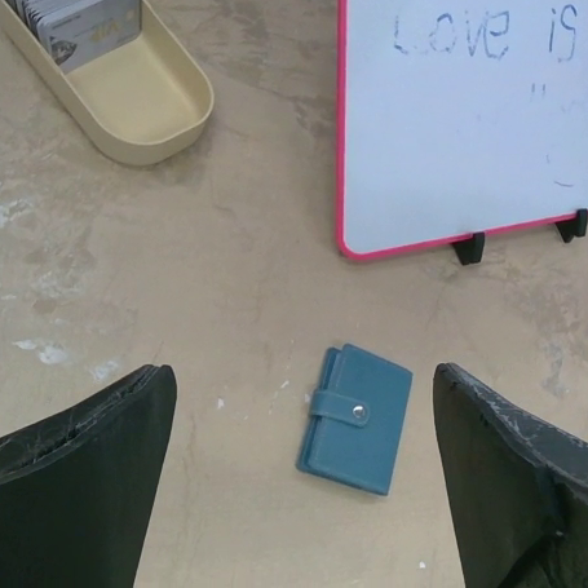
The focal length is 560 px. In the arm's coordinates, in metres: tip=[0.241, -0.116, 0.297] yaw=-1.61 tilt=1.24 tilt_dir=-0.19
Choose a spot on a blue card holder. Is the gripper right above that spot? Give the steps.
Blue card holder: at (362, 393)
Going straight down, the gripper lands at: (159, 456)
Error right in the picture ≈ 0.153 m
Error up in the picture ≈ 0.052 m
Picture right, in the arm's axes = (cos(yaw), sin(yaw)) = (cos(-1.61), sin(-1.61)) = (-0.039, -0.999)
Picture up, in the arm's axes = (-sin(yaw), cos(yaw)) = (0.999, -0.039)
Move = error right × picture right + error up × picture up = 0.153 × (-0.039, -0.999) + 0.052 × (0.999, -0.039) = (0.046, -0.155) m
New position = tip + move = (0.241, -0.116) + (0.046, -0.155) = (0.287, -0.271) m
Distance to move = √(0.046² + (-0.155)²) = 0.162 m
Lined up (within 0.02 m)? 0.162 ≥ 0.02, so no
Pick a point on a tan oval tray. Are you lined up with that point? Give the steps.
Tan oval tray: at (135, 97)
Going straight down, the gripper lands at: (159, 456)
Error right in the picture ≈ -0.053 m
Error up in the picture ≈ 0.288 m
Picture right, in the arm's axes = (cos(yaw), sin(yaw)) = (cos(-1.61), sin(-1.61)) = (-0.039, -0.999)
Picture up, in the arm's axes = (-sin(yaw), cos(yaw)) = (0.999, -0.039)
Move = error right × picture right + error up × picture up = -0.053 × (-0.039, -0.999) + 0.288 × (0.999, -0.039) = (0.290, 0.042) m
New position = tip + move = (0.241, -0.116) + (0.290, 0.042) = (0.531, -0.074) m
Distance to move = √(0.290² + 0.042²) = 0.293 m
Lined up (within 0.02 m)? 0.293 ≥ 0.02, so no
